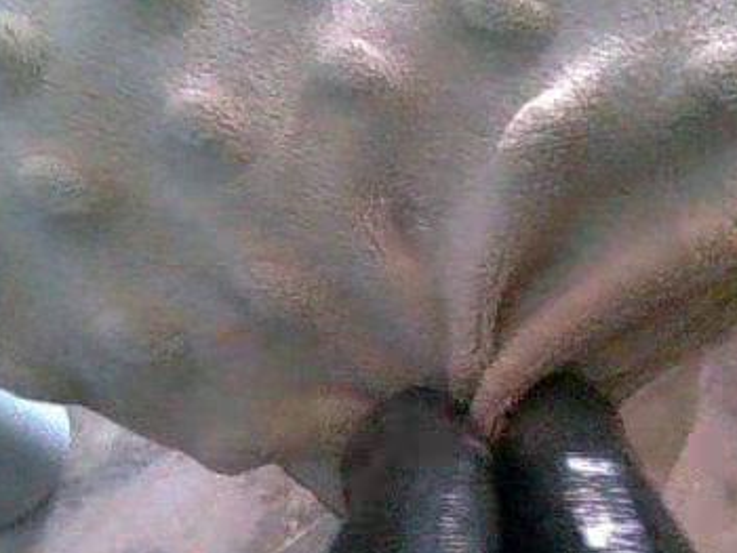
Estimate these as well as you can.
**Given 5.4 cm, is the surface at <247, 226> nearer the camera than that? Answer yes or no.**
No.

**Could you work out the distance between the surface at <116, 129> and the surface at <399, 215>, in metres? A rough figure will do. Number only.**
0.03

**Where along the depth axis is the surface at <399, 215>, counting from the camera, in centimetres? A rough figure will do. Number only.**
9

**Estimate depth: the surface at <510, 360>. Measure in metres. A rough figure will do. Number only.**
0.08

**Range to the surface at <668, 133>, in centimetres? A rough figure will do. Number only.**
9

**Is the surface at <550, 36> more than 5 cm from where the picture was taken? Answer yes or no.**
Yes.

